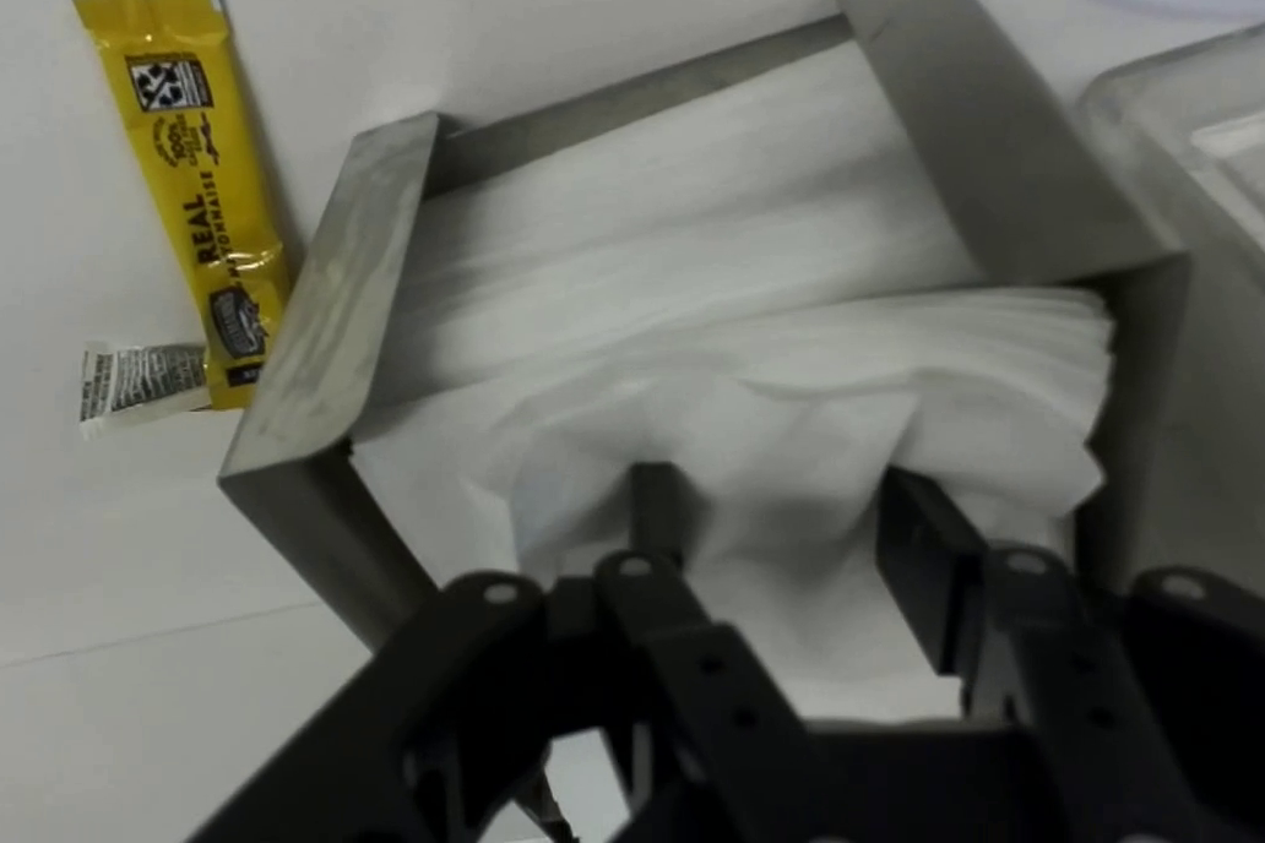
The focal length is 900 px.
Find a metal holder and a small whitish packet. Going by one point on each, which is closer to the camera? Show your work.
Metal holder: pixel (331, 310), depth ≈ 16.3 cm
Small whitish packet: pixel (141, 381), depth ≈ 24.1 cm
Depths: 16.3 < 24.1
Answer: metal holder
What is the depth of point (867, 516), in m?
0.159
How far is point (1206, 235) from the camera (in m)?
0.179
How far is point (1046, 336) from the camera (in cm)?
13.2
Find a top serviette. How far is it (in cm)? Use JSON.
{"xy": [797, 431], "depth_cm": 14.7}
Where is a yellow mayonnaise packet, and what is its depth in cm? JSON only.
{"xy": [197, 194], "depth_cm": 21.5}
